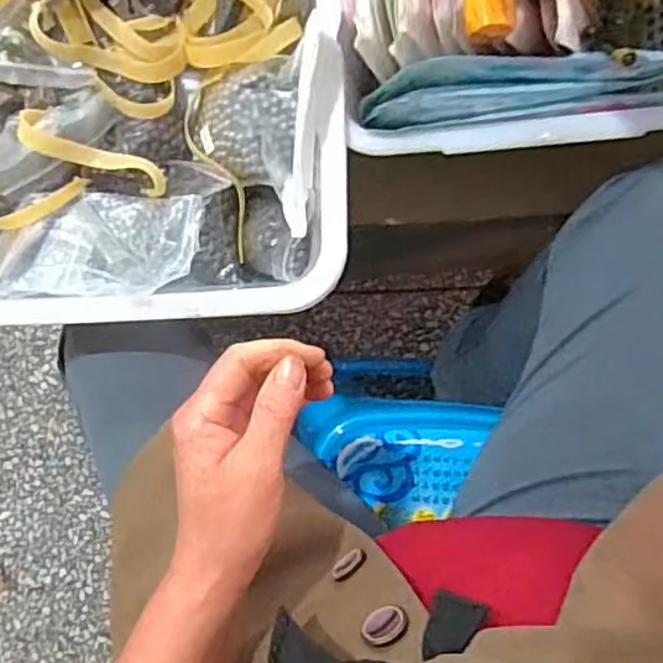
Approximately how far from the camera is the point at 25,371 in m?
1.043

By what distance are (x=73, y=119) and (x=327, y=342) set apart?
22.47 inches

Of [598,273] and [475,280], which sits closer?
[598,273]

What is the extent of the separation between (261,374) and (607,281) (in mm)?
278

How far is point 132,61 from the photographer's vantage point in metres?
0.574

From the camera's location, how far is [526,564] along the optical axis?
41.4cm

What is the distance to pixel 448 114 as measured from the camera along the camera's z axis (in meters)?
0.509

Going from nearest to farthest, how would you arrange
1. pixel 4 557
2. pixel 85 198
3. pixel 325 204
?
pixel 325 204 → pixel 85 198 → pixel 4 557

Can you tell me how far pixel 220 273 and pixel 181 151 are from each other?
0.109 meters

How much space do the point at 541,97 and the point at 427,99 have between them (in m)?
0.077

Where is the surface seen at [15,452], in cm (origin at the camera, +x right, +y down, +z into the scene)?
(-49.5, 18.7, 103.6)

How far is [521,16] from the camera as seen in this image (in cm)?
48.2

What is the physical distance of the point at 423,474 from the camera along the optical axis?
2.024ft

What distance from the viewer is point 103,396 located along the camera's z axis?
0.575m

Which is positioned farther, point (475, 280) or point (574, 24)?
point (475, 280)

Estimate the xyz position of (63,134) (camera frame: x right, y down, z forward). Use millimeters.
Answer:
(-225, -164, 565)

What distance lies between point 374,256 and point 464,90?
1.867ft

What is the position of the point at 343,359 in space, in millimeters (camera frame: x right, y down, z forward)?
(7, 42, 1067)

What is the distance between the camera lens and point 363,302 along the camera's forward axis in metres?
1.074

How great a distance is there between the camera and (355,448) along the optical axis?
61.3 cm

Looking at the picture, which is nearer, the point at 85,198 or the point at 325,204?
the point at 325,204

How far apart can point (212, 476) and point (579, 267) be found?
1.099ft

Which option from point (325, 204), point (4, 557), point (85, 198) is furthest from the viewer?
point (4, 557)
